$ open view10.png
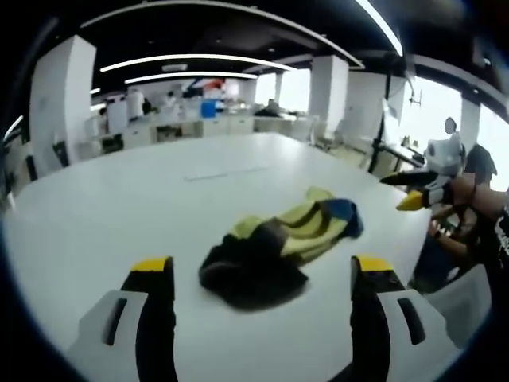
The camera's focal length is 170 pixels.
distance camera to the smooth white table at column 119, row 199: 14 in
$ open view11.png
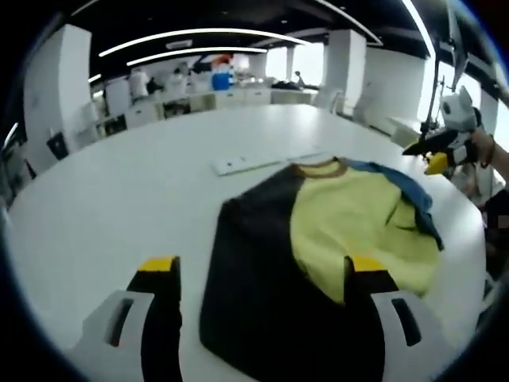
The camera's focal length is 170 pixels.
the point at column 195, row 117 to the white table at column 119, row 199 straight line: 21 in
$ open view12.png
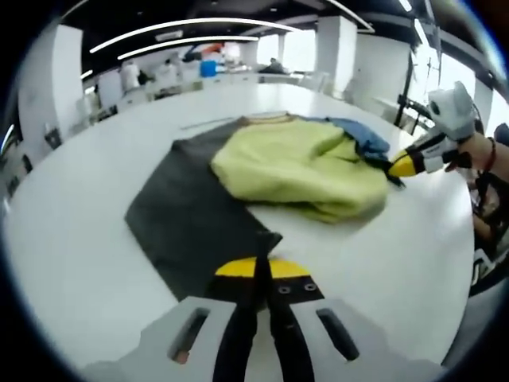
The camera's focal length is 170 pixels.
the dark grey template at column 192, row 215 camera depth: 6 in
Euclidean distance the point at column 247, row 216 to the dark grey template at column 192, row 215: 2 in
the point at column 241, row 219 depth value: 6 in
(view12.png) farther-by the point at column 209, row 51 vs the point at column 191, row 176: 157 in
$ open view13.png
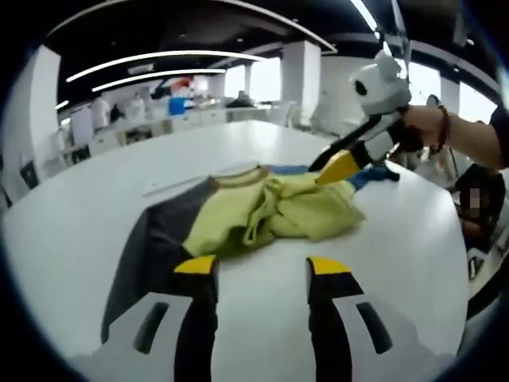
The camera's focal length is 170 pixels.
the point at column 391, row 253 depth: 7 in
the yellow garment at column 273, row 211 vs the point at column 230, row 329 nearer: The point at column 230, row 329
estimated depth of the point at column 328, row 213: 9 in
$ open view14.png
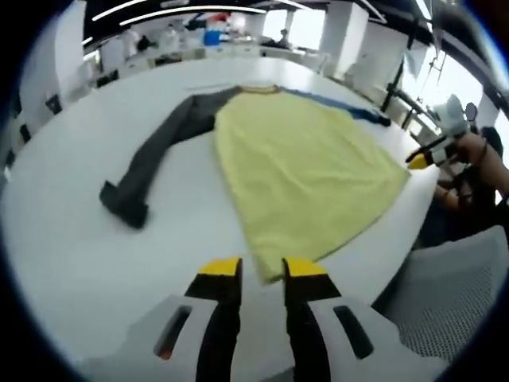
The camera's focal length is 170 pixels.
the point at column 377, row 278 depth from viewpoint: 5 in
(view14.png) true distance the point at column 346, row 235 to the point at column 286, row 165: 5 in
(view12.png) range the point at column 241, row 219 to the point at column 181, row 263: 3 in
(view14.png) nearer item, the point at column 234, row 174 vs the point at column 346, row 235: The point at column 346, row 235
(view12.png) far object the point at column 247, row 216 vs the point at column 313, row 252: The point at column 247, row 216
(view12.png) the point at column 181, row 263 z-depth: 4 in
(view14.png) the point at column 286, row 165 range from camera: 9 in
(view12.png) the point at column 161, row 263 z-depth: 4 in
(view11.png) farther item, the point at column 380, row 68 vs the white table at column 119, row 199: The point at column 380, row 68
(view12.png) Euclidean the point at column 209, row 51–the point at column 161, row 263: 253 in
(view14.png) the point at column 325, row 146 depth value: 11 in
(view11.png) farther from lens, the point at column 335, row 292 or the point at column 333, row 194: The point at column 333, row 194
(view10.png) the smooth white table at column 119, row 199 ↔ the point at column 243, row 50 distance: 221 in
